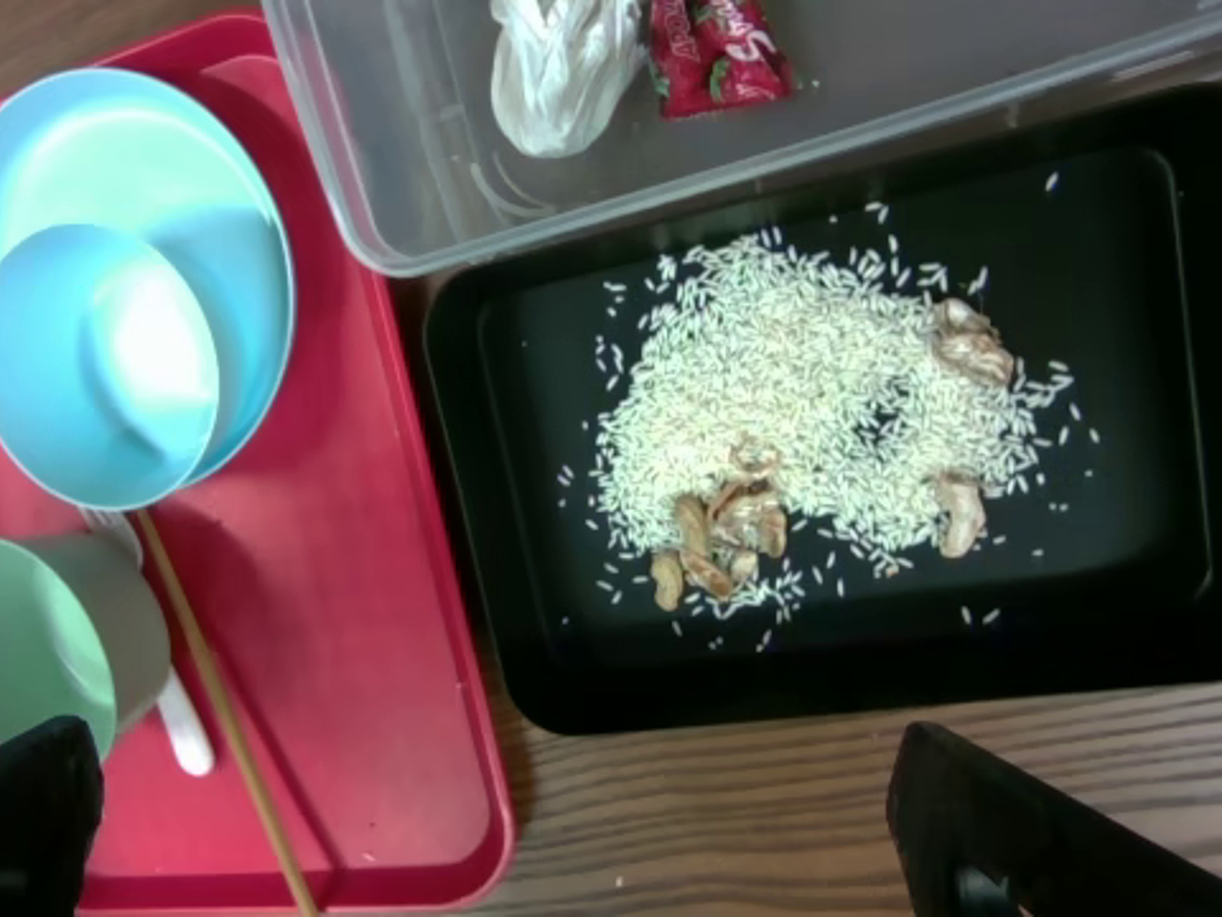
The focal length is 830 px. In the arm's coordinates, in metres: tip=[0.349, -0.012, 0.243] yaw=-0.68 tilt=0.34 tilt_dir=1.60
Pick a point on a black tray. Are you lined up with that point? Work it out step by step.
Black tray: pixel (1144, 258)
Where the gripper would land: (634, 440)
Gap right in the picture ≈ 0.170 m
Gap up in the picture ≈ 0.071 m
Picture right, in the arm's axes = (cos(yaw), sin(yaw)) = (cos(-0.68), sin(-0.68)) = (0.778, -0.629)
Picture up, in the arm's axes = (-sin(yaw), cos(yaw)) = (0.629, 0.778)
Move = gap right * picture right + gap up * picture up = 0.170 * (0.778, -0.629) + 0.071 * (0.629, 0.778) = (0.177, -0.052) m
New position = tip + move = (0.349, -0.012) + (0.177, -0.052) = (0.526, -0.064) m
Length of the move = sqrt(0.177^2 + (-0.052)^2) = 0.184 m
Lined up (within 0.02 m)? 0.184 >= 0.02, so no
